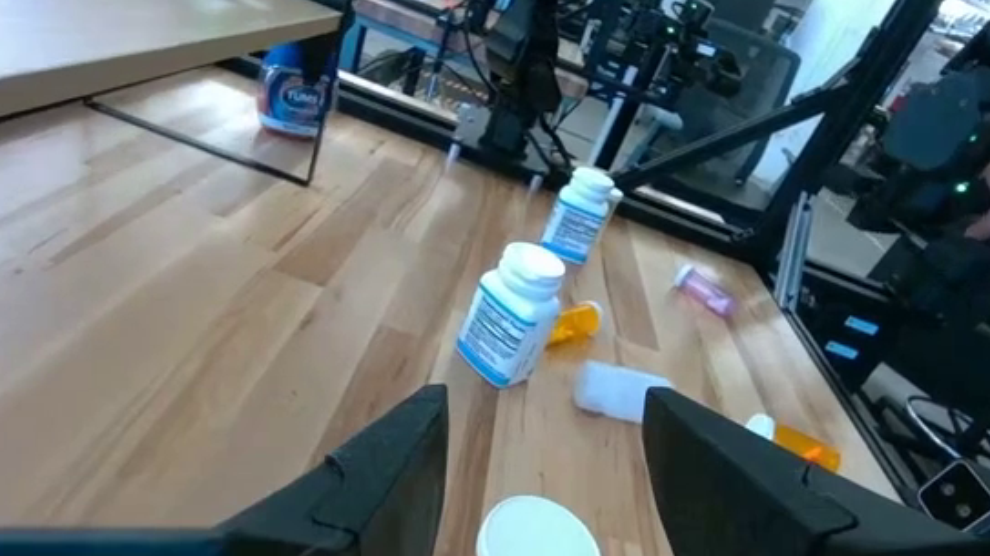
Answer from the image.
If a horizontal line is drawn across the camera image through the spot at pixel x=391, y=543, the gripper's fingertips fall above it.
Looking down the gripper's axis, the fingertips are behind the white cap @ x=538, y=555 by 65 mm.
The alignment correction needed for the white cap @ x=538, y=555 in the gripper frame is 2 mm right and 92 mm down.
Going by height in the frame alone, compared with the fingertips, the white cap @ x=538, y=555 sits lower.
